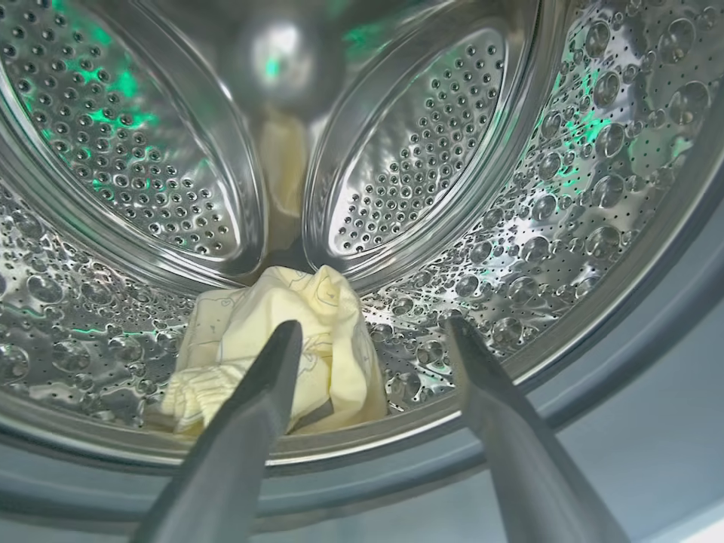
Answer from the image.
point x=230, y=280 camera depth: 34 cm
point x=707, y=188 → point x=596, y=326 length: 7 cm
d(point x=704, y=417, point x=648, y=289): 5 cm
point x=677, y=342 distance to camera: 13 cm
